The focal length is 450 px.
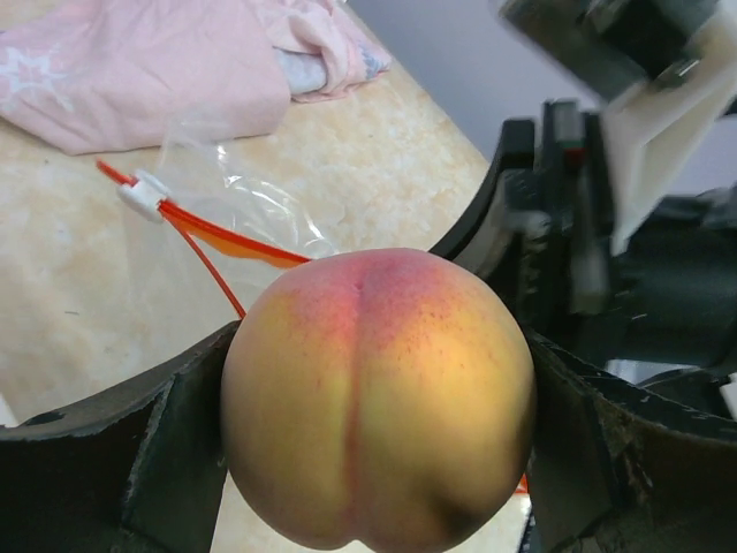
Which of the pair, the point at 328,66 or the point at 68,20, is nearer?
the point at 68,20

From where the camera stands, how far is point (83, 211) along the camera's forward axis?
0.980 feet

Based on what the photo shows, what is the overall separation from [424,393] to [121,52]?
1.130 ft

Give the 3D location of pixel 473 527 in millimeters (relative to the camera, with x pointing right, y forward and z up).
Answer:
(21, 94, -53)

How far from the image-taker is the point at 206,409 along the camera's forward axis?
11.0 centimetres

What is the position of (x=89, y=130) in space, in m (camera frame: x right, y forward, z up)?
(-0.197, 0.308, 0.101)

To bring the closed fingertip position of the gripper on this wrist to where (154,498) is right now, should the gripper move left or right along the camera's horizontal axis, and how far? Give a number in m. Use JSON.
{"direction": "left", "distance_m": 0.043}

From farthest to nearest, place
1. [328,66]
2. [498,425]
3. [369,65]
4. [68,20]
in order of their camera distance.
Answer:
[369,65], [328,66], [68,20], [498,425]

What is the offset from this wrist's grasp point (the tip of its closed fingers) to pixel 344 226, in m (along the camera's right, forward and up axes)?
(-0.029, 0.276, 0.067)

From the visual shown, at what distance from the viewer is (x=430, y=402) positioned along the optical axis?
0.086 m

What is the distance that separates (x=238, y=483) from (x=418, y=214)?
41.9 cm

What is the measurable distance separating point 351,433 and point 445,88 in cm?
65.1

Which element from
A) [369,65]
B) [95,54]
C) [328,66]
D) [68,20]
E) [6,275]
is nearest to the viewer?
[6,275]

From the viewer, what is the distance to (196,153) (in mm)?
369

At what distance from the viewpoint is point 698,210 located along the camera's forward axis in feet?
0.429

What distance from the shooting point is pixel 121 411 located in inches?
3.09

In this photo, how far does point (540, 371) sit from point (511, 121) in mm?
78

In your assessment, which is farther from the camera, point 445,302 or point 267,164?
point 267,164

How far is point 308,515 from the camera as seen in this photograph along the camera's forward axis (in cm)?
9.0

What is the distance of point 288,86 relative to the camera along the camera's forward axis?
0.381 m

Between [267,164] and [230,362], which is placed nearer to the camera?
[230,362]

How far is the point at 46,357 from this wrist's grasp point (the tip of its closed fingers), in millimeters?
214

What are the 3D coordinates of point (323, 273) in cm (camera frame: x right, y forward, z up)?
(-1.2, 10.6, 0.1)

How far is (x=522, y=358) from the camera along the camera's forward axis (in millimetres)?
104

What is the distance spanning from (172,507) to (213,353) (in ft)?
0.122

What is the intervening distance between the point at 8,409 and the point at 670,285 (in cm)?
30.2

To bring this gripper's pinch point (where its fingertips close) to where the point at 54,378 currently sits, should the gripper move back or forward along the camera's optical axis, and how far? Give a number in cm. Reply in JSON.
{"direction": "forward", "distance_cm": 10.0}
